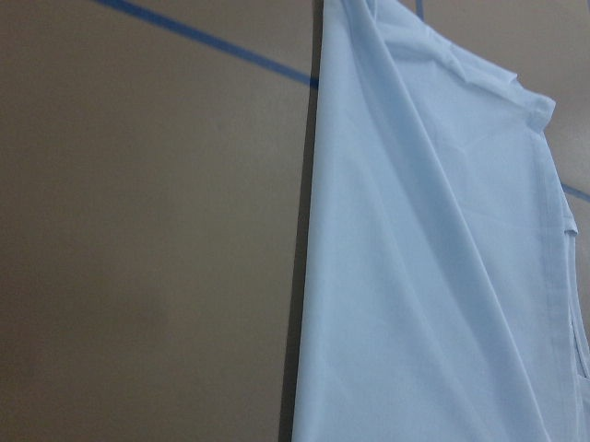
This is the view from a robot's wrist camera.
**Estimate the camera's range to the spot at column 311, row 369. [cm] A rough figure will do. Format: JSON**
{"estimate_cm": 28}

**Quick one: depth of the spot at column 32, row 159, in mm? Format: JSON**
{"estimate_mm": 225}

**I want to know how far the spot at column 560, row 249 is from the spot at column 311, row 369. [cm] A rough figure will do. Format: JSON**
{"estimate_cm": 34}

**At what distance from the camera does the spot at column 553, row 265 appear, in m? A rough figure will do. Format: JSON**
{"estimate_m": 0.45}

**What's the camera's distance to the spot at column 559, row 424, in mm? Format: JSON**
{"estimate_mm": 387}

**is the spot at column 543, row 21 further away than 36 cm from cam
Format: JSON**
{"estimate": true}

